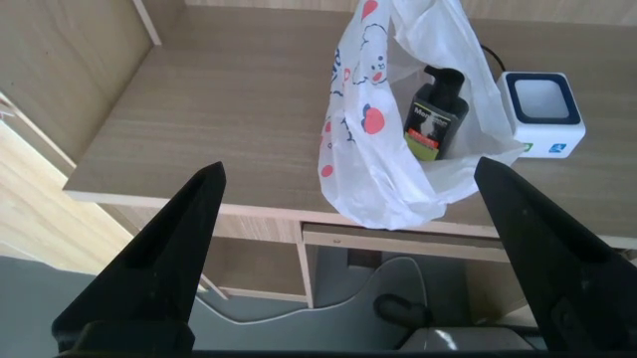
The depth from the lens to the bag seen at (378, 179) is 33.9 centimeters.
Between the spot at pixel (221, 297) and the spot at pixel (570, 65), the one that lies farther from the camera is the spot at pixel (221, 297).
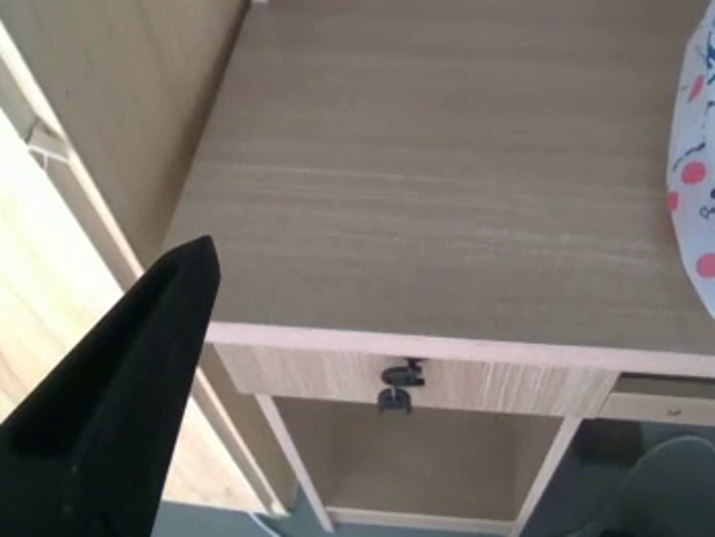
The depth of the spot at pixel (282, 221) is 48.2 centimeters.
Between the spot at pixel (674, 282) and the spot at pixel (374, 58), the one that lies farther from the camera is the spot at pixel (374, 58).
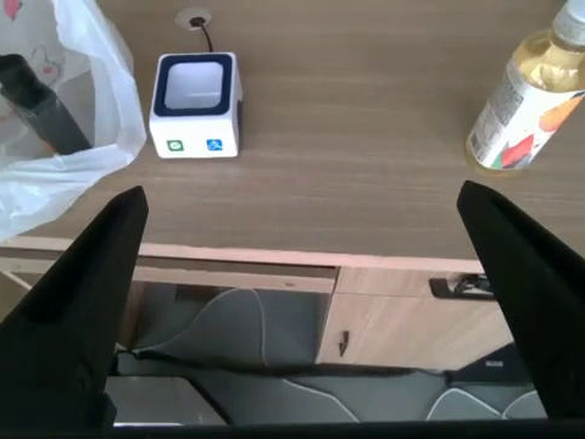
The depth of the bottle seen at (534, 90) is 36.4 centimeters.
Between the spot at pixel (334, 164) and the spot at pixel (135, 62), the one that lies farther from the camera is the spot at pixel (135, 62).
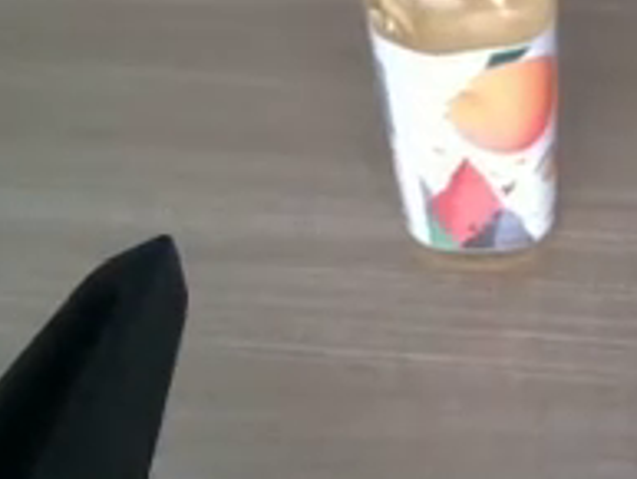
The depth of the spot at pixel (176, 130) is 51.3 centimeters.
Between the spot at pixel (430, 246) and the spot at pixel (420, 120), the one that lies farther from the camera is the spot at pixel (430, 246).
